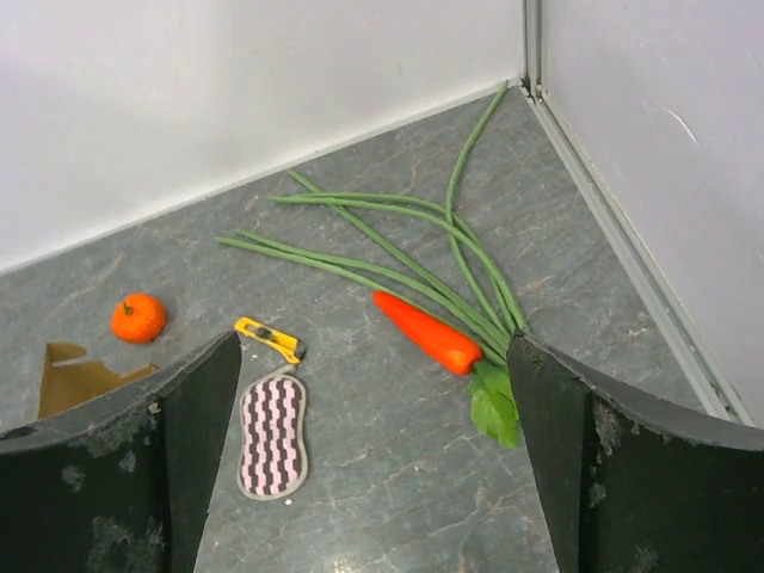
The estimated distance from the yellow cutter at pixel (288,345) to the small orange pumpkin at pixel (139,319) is 0.240 m.
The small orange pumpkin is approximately 0.076 m in width.
